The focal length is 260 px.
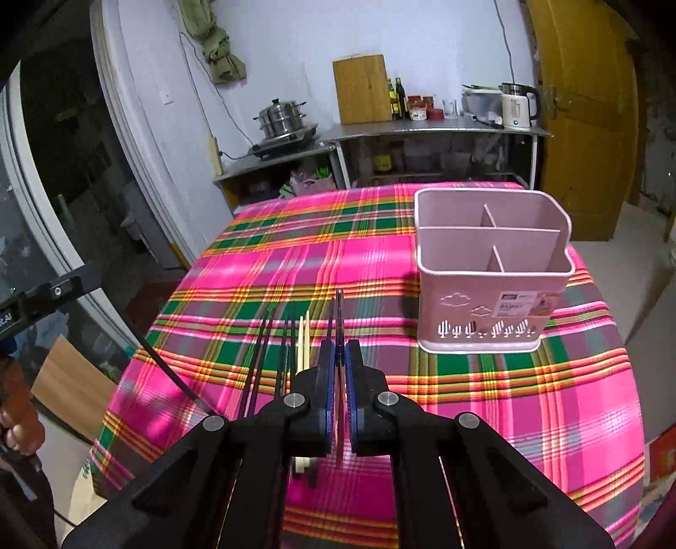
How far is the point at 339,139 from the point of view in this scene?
111.0 centimetres

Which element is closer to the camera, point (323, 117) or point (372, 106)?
point (372, 106)

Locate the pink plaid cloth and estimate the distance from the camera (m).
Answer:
(485,400), 0.203 m

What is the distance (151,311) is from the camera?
1.671 m

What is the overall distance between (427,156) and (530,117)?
0.694 m

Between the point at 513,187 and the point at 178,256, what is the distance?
170.3 cm

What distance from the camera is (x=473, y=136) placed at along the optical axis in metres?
1.196

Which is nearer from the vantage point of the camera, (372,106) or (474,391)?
(474,391)

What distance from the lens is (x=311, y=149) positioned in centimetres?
116.1

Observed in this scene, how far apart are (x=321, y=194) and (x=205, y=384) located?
526 mm

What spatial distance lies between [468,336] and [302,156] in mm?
1187

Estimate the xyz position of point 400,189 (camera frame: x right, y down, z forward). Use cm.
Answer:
(15.1, -22.4, 57.4)

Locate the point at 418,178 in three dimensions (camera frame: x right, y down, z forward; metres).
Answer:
(0.500, -0.652, 1.453)

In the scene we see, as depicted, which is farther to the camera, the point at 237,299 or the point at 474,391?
the point at 237,299

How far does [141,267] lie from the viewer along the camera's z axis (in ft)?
7.583

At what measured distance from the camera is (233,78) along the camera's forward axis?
48.07 inches

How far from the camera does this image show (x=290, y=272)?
1.372ft

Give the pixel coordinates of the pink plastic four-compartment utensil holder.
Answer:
[492,270]

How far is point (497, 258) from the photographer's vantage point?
198 mm
